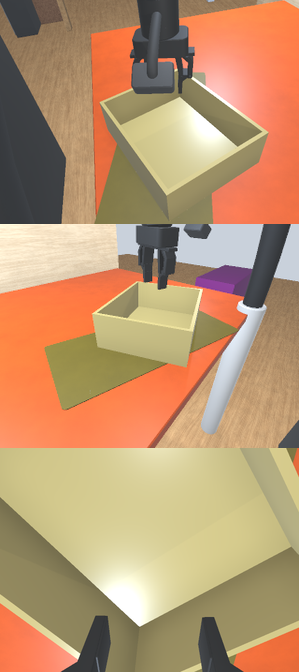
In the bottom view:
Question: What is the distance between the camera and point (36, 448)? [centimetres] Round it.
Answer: 21 cm

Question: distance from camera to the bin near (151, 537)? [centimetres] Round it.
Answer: 25 cm

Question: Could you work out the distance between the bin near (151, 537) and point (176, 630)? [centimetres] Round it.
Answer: 10 cm

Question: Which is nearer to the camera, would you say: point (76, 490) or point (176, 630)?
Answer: point (76, 490)

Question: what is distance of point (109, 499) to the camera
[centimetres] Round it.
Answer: 23 cm

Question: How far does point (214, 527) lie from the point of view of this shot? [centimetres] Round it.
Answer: 24 cm

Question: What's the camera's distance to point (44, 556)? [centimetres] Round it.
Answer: 25 cm

